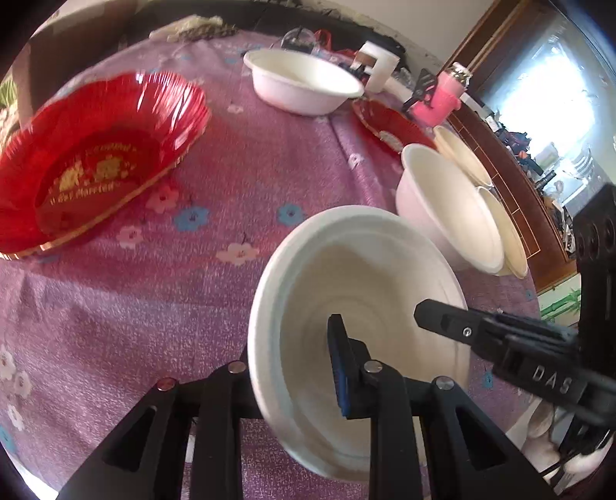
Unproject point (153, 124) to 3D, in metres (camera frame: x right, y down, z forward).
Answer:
(-0.135, -0.119, 0.150)

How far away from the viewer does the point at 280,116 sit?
0.230 meters

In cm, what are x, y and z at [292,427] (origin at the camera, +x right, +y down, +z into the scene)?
(-0.5, 5.3, 6.1)

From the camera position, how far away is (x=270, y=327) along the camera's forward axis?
0.245 ft

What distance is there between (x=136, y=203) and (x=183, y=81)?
0.383ft

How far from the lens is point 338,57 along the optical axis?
0.466m

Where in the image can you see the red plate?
[96,158]

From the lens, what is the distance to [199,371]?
4.02 inches

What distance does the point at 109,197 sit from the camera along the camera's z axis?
0.120 m

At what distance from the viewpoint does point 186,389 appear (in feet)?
0.221

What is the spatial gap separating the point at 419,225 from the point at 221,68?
35.4cm

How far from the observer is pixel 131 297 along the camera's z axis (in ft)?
0.334

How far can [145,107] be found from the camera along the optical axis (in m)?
0.145

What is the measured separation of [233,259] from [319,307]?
5.8 centimetres

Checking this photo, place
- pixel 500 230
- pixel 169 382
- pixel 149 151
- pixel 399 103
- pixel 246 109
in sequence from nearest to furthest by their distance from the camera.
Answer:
1. pixel 169 382
2. pixel 149 151
3. pixel 246 109
4. pixel 500 230
5. pixel 399 103

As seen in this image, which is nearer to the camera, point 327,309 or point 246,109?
point 327,309

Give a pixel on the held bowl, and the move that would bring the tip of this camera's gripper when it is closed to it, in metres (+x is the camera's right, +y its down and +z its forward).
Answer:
(358, 327), offset (0.032, 0.006, 0.006)

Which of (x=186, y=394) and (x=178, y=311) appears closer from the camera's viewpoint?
(x=186, y=394)

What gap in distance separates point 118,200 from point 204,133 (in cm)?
10.0
